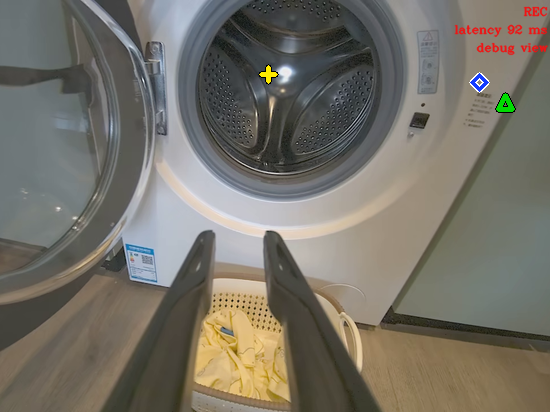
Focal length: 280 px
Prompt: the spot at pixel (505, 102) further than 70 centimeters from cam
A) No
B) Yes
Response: A

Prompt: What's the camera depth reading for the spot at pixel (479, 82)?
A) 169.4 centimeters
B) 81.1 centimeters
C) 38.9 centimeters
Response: C

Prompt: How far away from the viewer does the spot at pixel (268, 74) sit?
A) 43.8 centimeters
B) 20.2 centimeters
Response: A

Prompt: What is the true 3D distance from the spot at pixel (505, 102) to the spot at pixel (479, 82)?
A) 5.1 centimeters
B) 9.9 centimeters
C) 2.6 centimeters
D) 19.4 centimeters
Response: A

